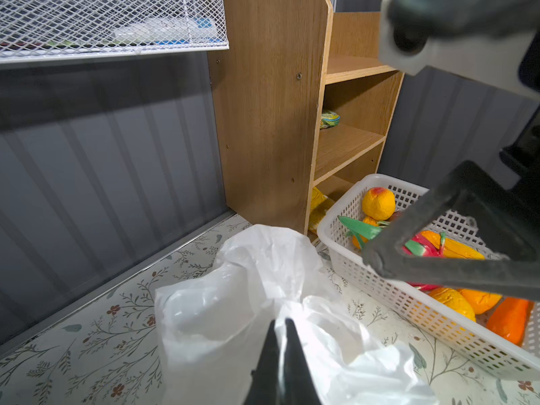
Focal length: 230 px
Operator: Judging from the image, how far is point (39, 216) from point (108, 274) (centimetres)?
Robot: About 16.2 cm.
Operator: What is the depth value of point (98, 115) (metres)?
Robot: About 0.360 m.
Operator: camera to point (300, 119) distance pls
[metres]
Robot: About 0.337 m.
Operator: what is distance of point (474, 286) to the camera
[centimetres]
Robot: About 9.0 cm.
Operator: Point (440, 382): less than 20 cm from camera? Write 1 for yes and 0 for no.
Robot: 0
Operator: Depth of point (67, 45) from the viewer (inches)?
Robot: About 8.9 in.
